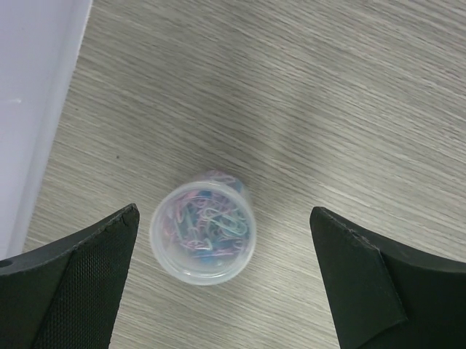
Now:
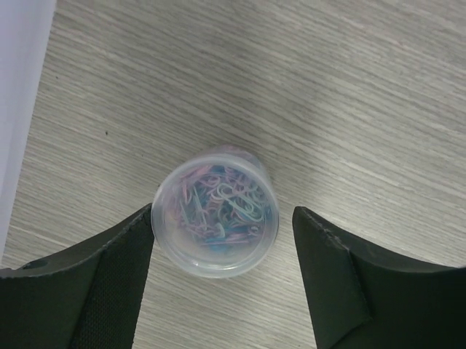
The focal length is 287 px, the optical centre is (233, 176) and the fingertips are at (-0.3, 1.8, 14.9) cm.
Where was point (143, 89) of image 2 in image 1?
[151, 120]
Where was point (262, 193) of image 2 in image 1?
[243, 213]
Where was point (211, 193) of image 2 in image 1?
[200, 213]
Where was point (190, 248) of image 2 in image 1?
[183, 260]
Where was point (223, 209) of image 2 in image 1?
[211, 226]
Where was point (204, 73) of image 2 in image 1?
[204, 109]
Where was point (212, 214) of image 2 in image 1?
[202, 231]
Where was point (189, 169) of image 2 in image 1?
[181, 193]
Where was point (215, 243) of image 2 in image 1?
[204, 255]
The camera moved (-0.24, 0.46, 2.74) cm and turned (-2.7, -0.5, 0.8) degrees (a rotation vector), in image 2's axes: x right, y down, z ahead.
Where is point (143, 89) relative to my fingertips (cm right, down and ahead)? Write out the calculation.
Same point in image 1: (151, 120)
Lens distortion: small
With the camera's turn undone = (151, 120) rotated by (2.7, 0.5, -0.8) degrees = (152, 107)
Disparity in y = 107 - 89 = 18 px
Pixels from centre = 107 - 176 = -69 px
Depth = (focal length * move down - pixels from centre * move ahead) / disparity = (287 * 0.46 - (-69) * 2.74) / 18 = (132.02 - (-189.06)) / 18 = 321.08 / 18 = 17.8 cm
Right of the camera = (x - centre x) * depth / focal length = (143 - 233) * 17.8 / 287 = -5.6 cm
Down from the camera = (y - centre y) * depth / focal length = (89 - 176) * 17.8 / 287 = -5.4 cm
Offset = (right, down, depth) - fingertips = (-5.6, -5.4, 17.8) - (-0.3, 1.8, 14.9) = (-5.3, -7.2, 2.9) cm
Would closing now pinch that exact spot? no
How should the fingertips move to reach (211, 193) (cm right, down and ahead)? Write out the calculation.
Same point in image 1: (200, 213)
Lens distortion: small
With the camera's turn undone = (200, 213) rotated by (2.7, 0.5, -0.8) degrees = (203, 200)
Disparity in x = 203 - 211 = -8 px, too small to triangulate
Estimated depth ≈ 13.4 cm
Right of the camera = (x - centre x) * depth / focal length = (211 - 233) * 13.4 / 287 = -1.0 cm
Down from the camera = (y - centre y) * depth / focal length = (193 - 176) * 13.4 / 287 = 0.8 cm
Offset = (right, down, depth) - fingertips = (-1.0, 0.8, 13.4) - (-0.3, 1.8, 14.9) = (-0.7, -1.0, -1.5) cm
Would closing now pinch that exact spot? no
